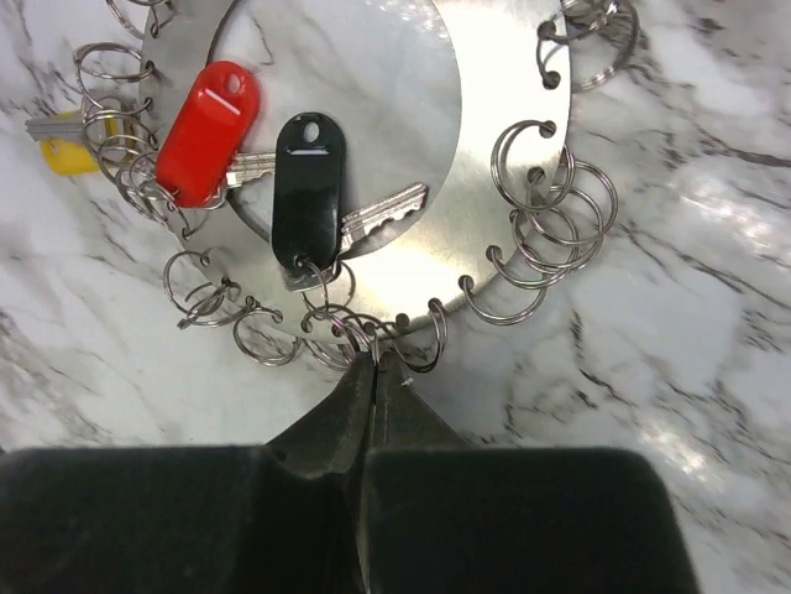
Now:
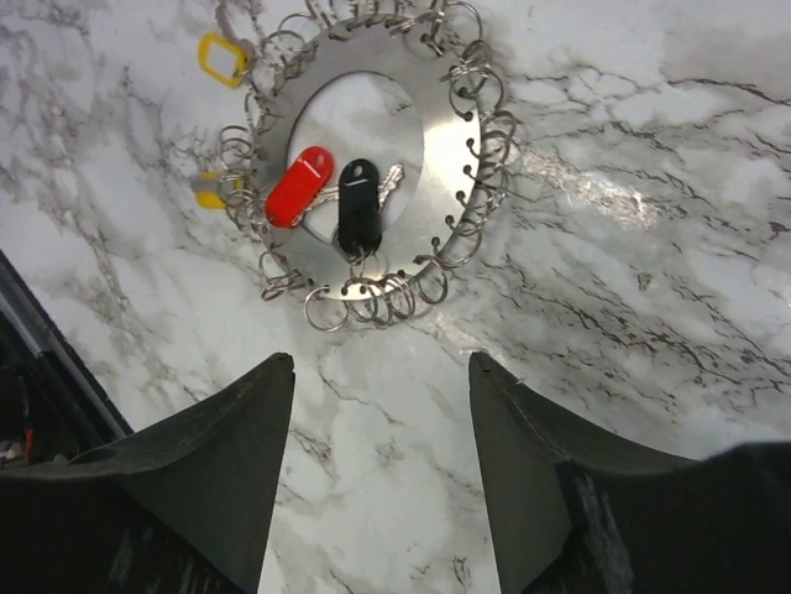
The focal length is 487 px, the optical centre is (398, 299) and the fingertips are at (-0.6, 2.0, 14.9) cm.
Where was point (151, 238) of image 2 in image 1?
[38, 232]
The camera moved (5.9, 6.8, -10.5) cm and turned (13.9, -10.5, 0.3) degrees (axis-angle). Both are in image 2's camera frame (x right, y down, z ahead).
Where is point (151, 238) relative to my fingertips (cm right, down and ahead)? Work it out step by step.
In image 1: (38, 232)
Lens distortion: small
Without the rotation = (38, 232) rotated by (-13.9, 10.5, -0.3) degrees = (162, 353)
Parallax in y = 353 - 238 = 115 px
Pixels from centre = 353 - 299 = 54 px
Depth = (focal length · move down - pixels from centre · move ahead) / parallax = (487 · 6.8 - 54 · (-10.5)) / 115 = (3311.6 - (-567)) / 115 = 3878.6 / 115 = 33.7 cm
Right of the camera ≈ -17.3 cm
Down from the camera ≈ -4.3 cm
From the fingertips = (right, down, depth) - fingertips = (-17.3, -4.3, 33.7) - (-0.6, 2.0, 14.9) = (-16.7, -6.3, 18.8) cm
Would the fingertips close on that exact spot? no
